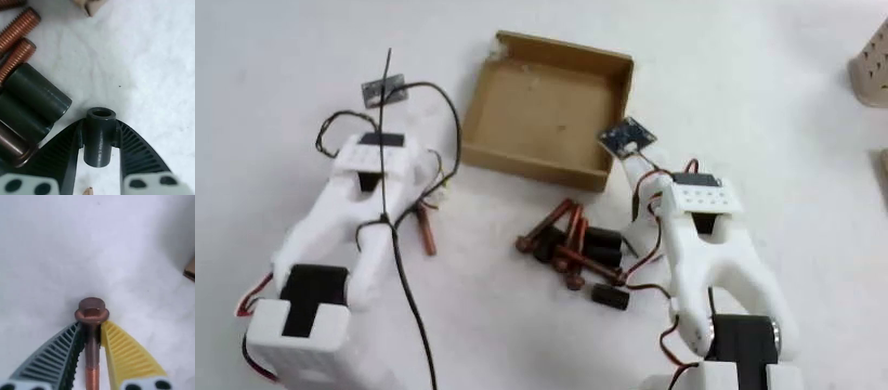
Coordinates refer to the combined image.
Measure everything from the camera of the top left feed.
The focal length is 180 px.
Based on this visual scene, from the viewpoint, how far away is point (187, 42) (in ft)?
0.350

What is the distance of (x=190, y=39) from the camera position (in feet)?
0.348

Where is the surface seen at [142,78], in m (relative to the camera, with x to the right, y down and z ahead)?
(0.028, -0.012, 0.114)

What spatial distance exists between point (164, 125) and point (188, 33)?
6.0 centimetres

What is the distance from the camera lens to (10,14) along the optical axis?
0.104m

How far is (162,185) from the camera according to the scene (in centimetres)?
7.0

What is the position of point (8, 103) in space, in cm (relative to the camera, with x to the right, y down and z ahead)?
(-5.0, 0.3, 10.5)

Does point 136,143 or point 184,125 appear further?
point 184,125

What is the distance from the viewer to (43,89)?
103mm

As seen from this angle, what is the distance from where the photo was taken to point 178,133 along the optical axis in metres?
0.126

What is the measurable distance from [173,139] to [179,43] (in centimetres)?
6.5

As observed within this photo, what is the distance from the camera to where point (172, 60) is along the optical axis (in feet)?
0.362

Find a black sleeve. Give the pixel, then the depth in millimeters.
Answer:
(100,136), 109 millimeters

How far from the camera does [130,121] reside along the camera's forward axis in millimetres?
124

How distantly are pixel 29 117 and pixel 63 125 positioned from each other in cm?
2.5

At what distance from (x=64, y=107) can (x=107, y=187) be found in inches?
3.05
